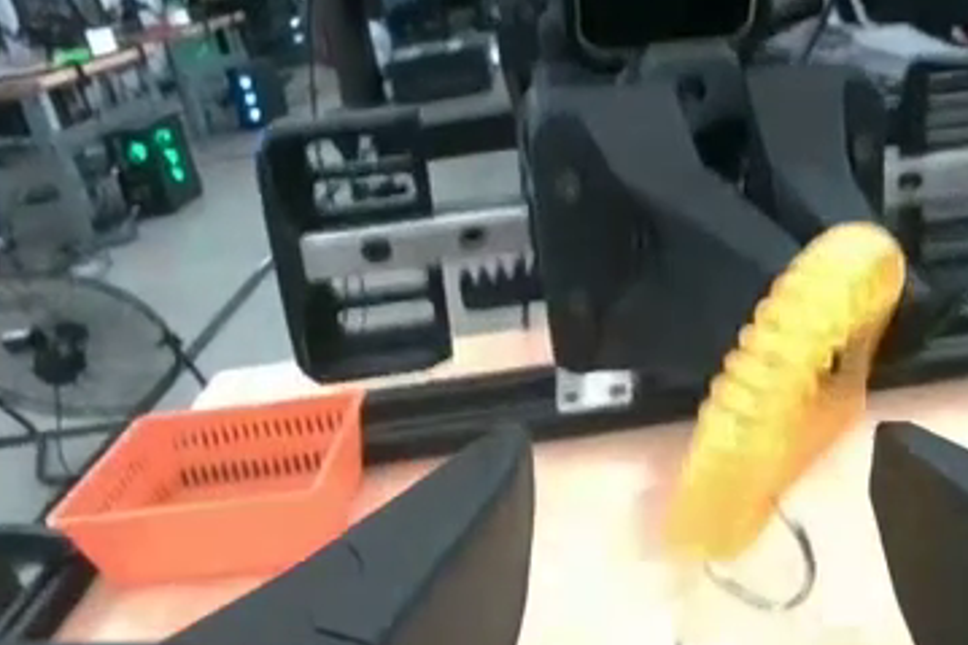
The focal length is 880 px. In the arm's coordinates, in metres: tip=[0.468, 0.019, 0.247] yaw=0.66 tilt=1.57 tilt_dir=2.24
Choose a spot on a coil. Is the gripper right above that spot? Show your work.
Coil: at (783, 414)
Spot straight below the gripper: (696, 464)
Offset right in the image ≈ 0.011 m
Offset up in the image ≈ 0.000 m
Image right, in the arm's axes = (cos(yaw), sin(yaw)) = (cos(0.66), sin(0.66)) = (0.790, 0.613)
Image up, in the arm's axes = (-sin(yaw), cos(yaw)) = (-0.613, 0.790)
Move = offset right × image right + offset up × image up = 0.011 × (0.790, 0.613) + 0.000 × (-0.613, 0.790) = (0.009, 0.007) m
Target = tip + move = (0.468, 0.019) + (0.009, 0.007) = (0.477, 0.026) m
Length of the move = √(0.009² + 0.007²) = 0.011 m
Lined up (within 0.02 m)? 0.011 < 0.02, so yes
